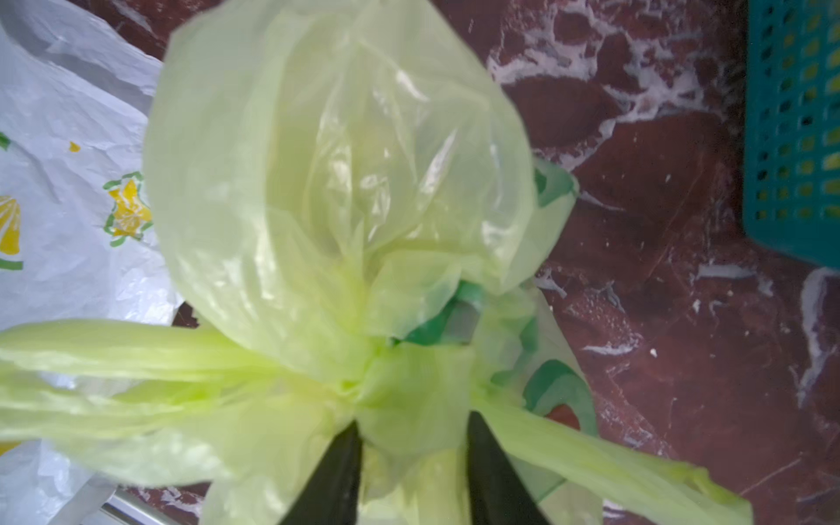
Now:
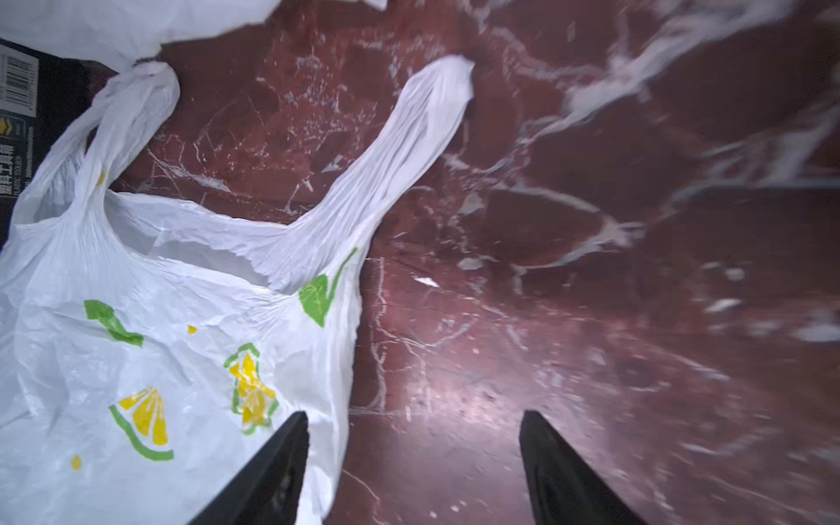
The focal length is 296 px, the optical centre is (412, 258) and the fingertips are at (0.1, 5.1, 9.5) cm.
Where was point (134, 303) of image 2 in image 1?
[9, 102]
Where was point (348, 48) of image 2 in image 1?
out of view
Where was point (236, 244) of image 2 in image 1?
[144, 82]
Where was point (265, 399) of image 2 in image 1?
[140, 222]
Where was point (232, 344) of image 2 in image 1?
[116, 171]
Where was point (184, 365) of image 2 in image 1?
[56, 184]
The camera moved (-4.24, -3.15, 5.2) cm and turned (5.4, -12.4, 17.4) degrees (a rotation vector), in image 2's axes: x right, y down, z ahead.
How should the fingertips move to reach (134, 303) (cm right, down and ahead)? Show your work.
In image 1: (9, 102)
Lens distortion: small, but non-square pixels can throw off triangulation
Depth ≈ 23.0 cm
Right of the camera ≈ -21.7 cm
Down from the camera ≈ 3.3 cm
Offset = (right, down, depth) - fingertips = (-21.7, 3.3, 23.0) - (0.1, 5.1, 9.5) = (-21.8, -1.8, 13.5) cm
Between the fingers? no
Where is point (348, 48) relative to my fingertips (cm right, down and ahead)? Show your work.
In image 1: out of view, so can't triangulate
Depth ≈ 18.6 cm
Right of the camera ≈ -4.1 cm
Down from the camera ≈ -12.4 cm
Offset = (right, down, depth) - fingertips = (-4.1, -12.4, 18.6) - (0.1, 5.1, 9.5) = (-4.2, -17.5, 9.1) cm
Between the fingers? no
